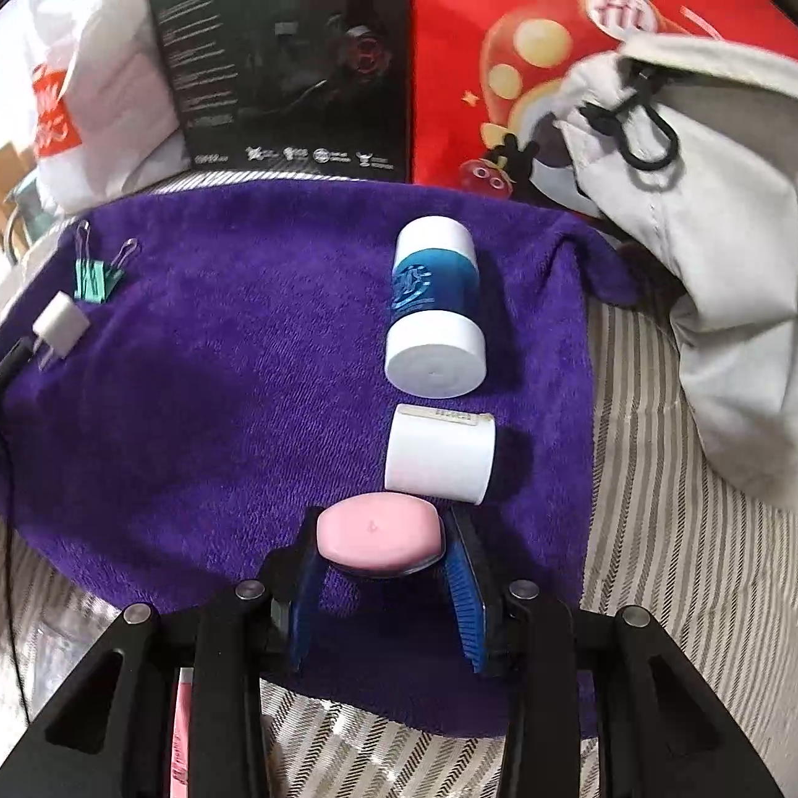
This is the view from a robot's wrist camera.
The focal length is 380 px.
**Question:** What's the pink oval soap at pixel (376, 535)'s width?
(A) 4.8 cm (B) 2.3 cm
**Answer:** B

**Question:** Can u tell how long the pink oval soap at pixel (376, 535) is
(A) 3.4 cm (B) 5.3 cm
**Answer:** A

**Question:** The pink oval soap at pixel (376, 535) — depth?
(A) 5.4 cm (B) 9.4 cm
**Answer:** B

